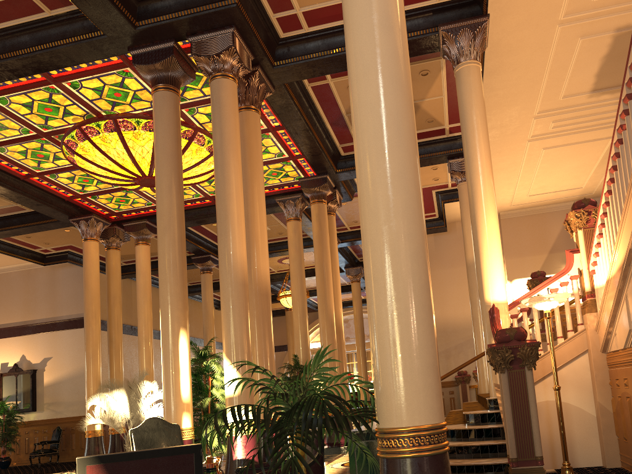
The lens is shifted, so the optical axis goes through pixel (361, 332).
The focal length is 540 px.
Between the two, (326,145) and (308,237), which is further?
(308,237)

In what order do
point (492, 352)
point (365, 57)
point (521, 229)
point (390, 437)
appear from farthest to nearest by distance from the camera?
point (521, 229) > point (492, 352) > point (365, 57) > point (390, 437)

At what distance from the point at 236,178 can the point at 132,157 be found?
154 inches

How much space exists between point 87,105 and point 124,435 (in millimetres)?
7613

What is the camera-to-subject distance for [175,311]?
671 cm

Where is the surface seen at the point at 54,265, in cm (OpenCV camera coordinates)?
(-962, -213, 1692)

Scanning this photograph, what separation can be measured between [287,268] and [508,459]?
1620cm

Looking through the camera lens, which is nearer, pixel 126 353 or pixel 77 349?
pixel 77 349

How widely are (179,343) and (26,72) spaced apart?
4.41 meters

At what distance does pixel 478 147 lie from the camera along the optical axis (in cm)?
701

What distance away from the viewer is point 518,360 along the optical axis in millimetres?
4927

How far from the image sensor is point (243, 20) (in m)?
6.72

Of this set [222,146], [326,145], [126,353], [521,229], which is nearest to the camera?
[222,146]

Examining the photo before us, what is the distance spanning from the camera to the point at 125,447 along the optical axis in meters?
12.4

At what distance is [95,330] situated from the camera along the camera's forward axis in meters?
12.4

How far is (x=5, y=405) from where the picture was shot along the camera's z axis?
16.0 meters

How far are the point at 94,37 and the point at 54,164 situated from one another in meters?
4.58

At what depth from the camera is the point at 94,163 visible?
9.80m

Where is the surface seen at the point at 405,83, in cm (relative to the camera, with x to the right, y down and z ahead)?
(23, -134, 287)

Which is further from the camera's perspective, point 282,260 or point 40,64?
point 282,260

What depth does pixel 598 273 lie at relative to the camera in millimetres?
6230

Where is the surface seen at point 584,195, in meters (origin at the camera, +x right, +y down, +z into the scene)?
(6.50, -3.98, 15.56)

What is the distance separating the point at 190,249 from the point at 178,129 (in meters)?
9.15
